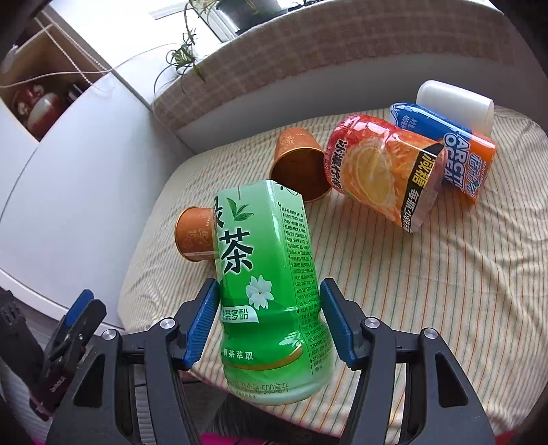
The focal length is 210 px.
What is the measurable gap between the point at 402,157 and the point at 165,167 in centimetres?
64.8

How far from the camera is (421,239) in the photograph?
158 millimetres

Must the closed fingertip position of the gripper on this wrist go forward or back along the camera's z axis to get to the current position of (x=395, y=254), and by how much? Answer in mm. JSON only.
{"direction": "forward", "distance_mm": 37}

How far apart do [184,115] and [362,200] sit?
0.568m

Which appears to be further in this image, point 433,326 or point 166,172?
point 166,172

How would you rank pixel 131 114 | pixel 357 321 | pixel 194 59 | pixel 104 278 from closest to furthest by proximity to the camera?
pixel 357 321 → pixel 194 59 → pixel 104 278 → pixel 131 114

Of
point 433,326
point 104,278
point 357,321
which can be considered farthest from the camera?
point 104,278

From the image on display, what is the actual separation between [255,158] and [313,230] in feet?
0.634

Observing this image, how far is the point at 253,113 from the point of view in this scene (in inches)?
18.45

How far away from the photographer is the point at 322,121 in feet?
1.049

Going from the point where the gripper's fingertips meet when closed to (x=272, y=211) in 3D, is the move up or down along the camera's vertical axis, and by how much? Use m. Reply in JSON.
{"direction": "up", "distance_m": 0.045}

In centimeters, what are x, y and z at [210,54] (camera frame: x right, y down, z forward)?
(-13.2, -38.8, 33.9)

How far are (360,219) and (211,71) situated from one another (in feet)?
1.491

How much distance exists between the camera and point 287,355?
0.079 meters

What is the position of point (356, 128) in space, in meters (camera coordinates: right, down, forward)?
(0.072, -0.083, 0.151)

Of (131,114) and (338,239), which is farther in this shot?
(131,114)

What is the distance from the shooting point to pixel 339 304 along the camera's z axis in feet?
0.283

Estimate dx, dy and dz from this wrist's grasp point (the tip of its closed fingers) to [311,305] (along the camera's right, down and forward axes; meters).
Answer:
(0.019, 0.002, -0.032)

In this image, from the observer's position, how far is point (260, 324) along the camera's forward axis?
0.086 meters

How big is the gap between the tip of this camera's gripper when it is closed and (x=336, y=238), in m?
0.105

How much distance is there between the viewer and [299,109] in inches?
16.74

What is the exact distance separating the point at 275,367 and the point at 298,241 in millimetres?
64

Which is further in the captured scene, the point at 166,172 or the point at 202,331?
the point at 166,172

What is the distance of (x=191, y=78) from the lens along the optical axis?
1.308 ft

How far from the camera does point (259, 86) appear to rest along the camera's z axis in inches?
15.53

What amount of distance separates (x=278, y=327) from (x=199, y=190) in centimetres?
36.6

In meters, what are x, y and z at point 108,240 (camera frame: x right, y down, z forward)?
(-0.433, 0.035, 0.443)
